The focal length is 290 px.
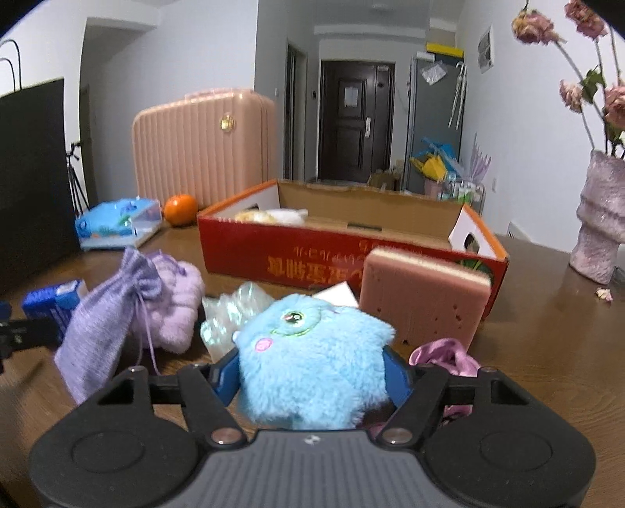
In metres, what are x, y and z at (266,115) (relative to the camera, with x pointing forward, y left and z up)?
(0.479, 0.089, 0.313)

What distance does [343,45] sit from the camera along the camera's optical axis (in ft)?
11.325

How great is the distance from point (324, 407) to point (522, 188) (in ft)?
4.952

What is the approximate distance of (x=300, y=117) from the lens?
3526 mm

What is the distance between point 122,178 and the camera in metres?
3.111

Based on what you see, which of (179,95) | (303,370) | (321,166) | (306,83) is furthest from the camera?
(321,166)

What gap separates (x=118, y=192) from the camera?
3241 millimetres

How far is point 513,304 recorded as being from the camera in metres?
0.292

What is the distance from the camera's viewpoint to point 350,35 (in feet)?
10.825

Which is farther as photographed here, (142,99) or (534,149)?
(142,99)

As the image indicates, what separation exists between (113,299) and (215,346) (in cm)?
8.8

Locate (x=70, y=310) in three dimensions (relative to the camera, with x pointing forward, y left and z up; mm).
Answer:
(196, 223, -26)

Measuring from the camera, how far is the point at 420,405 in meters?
0.069

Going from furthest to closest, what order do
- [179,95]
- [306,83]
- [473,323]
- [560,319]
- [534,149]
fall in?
[306,83]
[179,95]
[534,149]
[560,319]
[473,323]

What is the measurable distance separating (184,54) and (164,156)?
2.929 metres

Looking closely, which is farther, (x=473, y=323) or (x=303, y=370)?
(x=473, y=323)

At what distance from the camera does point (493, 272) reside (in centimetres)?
23.5

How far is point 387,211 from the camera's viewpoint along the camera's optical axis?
457 mm

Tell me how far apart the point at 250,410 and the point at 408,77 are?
16.160 ft

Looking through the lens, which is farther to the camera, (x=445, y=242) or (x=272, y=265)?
(x=445, y=242)

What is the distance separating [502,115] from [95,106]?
15.372 ft

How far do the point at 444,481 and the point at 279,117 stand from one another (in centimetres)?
360.1

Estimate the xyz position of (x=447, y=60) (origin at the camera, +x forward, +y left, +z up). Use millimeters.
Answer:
(2053, -1355, 2236)
